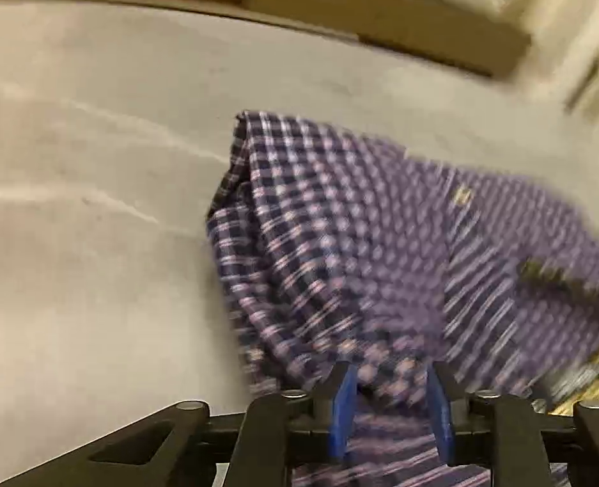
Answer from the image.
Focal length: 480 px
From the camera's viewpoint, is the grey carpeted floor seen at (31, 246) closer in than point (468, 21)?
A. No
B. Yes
B.
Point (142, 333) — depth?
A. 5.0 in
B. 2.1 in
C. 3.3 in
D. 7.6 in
D.
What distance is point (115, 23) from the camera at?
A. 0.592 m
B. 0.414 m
B.
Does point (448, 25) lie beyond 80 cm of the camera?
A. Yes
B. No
A.
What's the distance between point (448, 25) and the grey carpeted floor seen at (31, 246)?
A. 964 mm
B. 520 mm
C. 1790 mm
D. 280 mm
C.
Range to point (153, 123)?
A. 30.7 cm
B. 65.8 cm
A.
